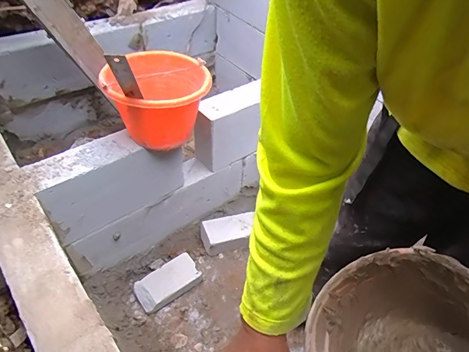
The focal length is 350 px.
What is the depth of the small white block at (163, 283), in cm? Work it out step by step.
Edges: (138, 301), (195, 264)
Actual size: about 21.3 cm
Size in pixels = sqrt((195 - 138)^2 + (301 - 264)^2) = 68 px
Depth = focal length * actual size / size in pixels = 350 * 21.3 / 68 = 109.6 cm
